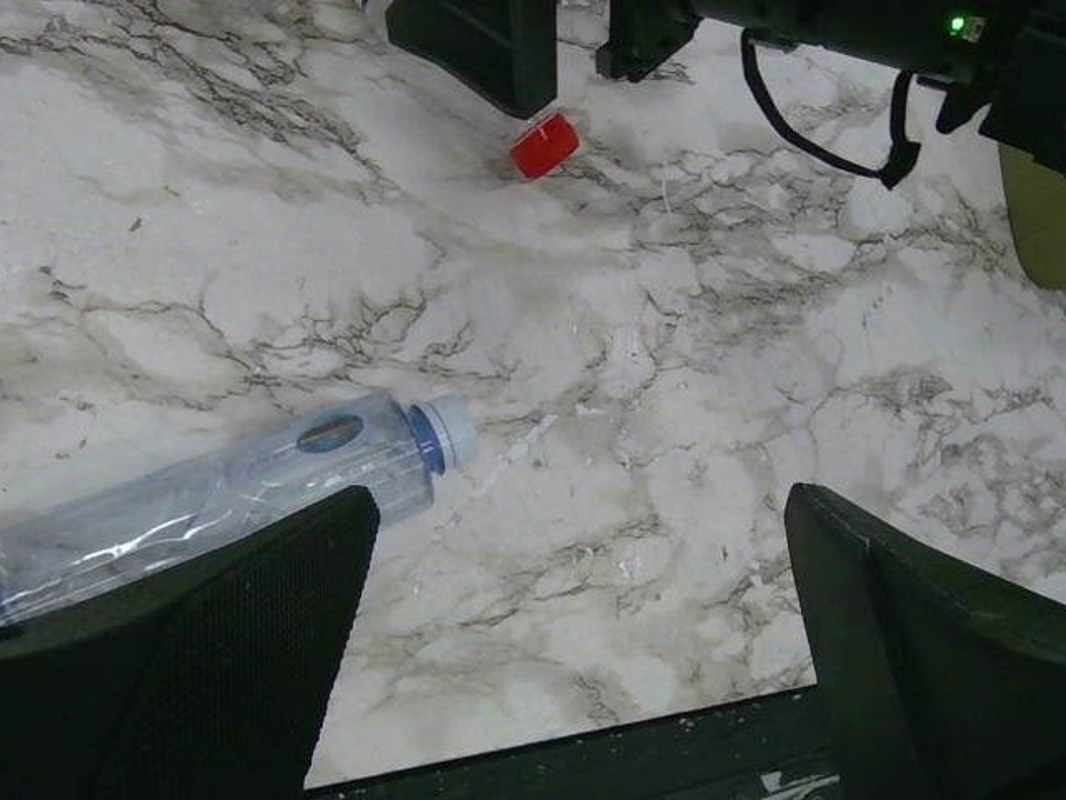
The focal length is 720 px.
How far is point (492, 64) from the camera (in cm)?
24.8
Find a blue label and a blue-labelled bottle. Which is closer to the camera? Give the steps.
Blue label: at (335, 432), depth: about 32.1 cm
Blue-labelled bottle: at (32, 567), depth: about 24.6 cm
Comparison: 24.6 < 32.1
Closer to the camera: blue-labelled bottle
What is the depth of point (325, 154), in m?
0.327
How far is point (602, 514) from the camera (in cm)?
40.0
